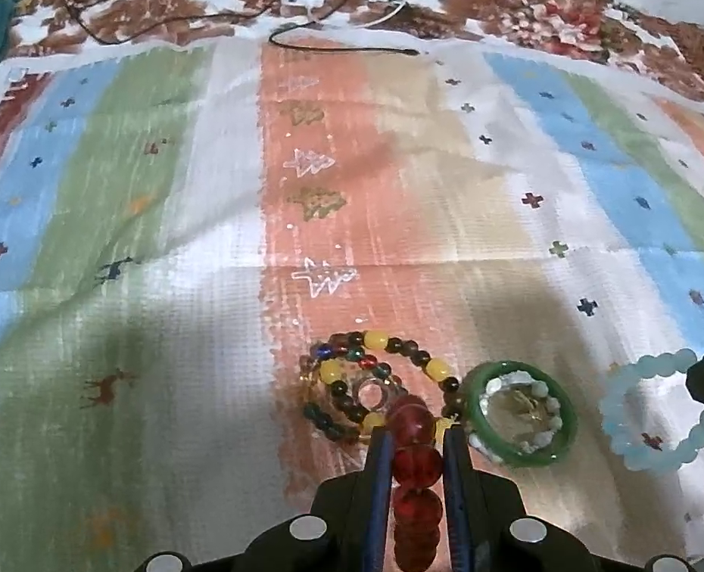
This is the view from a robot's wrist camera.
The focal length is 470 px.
(1) Say the depth of the spot at pixel (x=389, y=423). Measure in meters. Leave out the unit.
Solution: 0.125
(2) Can you tell me which is farther away, the spot at pixel (x=92, y=197) or the spot at pixel (x=454, y=462)?
Solution: spot at pixel (x=92, y=197)
(3) Tell me the distance between the camera and the spot at pixel (x=687, y=236). Measure in meters. Leave out the unit.
Solution: 0.399
(4) Tell me the distance from the viewpoint to the spot at pixel (x=515, y=472). Measure in meters. Leave out the unit.
Solution: 0.235
(5) distance camera the spot at pixel (x=34, y=499)
Measure in meters. Leave out the unit.
Solution: 0.192
(6) The spot at pixel (x=600, y=352) — depth, in meters? Leave out the unit.
Solution: 0.294
